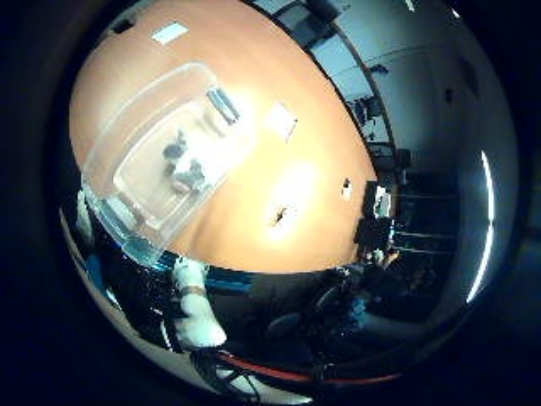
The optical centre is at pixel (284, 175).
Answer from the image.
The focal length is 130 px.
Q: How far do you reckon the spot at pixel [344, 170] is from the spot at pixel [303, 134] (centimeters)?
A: 52.0 centimetres
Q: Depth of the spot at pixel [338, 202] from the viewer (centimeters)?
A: 93.1 centimetres
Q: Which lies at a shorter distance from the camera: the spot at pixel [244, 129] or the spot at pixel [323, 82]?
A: the spot at pixel [244, 129]
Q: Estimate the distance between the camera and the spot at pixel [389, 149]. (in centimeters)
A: 247.7 centimetres
